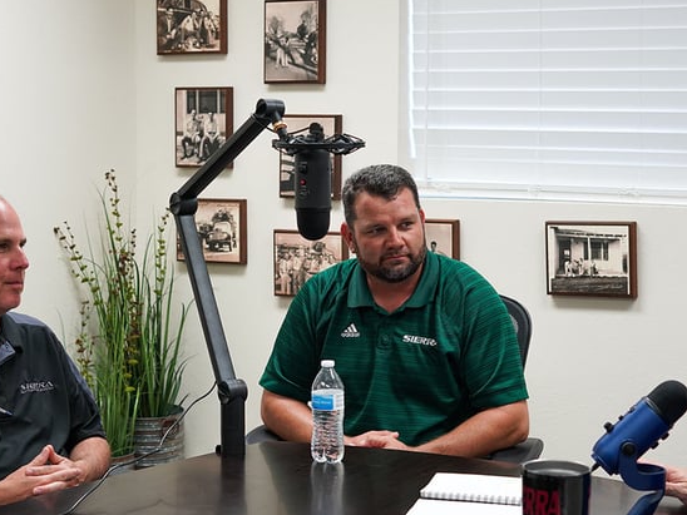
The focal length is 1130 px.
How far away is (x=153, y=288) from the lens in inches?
179

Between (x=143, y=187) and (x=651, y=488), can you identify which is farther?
(x=143, y=187)

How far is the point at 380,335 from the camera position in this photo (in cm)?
298

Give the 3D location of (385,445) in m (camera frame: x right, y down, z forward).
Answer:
(0.10, 0.45, 2.70)

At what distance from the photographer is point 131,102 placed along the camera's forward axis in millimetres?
4546

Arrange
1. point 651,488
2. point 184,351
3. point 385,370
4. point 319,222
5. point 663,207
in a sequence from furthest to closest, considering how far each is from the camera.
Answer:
point 184,351
point 663,207
point 385,370
point 319,222
point 651,488

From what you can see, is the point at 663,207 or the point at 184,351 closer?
the point at 663,207

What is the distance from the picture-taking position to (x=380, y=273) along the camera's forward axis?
2.98 meters

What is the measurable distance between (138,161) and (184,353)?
31.8 inches

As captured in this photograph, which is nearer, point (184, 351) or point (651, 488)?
point (651, 488)

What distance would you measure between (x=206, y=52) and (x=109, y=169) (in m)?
0.60

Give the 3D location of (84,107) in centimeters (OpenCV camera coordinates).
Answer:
(-98, -57, 427)

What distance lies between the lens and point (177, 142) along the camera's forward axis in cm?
448

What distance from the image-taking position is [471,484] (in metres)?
2.22

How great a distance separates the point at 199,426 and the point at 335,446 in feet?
7.12

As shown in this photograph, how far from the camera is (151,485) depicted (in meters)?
2.24

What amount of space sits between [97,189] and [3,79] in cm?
68

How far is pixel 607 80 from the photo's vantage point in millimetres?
3956

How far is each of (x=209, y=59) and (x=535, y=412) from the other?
184cm

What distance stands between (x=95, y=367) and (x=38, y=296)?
45cm

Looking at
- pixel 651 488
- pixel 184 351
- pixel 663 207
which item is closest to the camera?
pixel 651 488

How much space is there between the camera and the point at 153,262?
4.56 metres

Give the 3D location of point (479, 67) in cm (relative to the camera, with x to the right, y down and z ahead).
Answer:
(49, -69, 412)
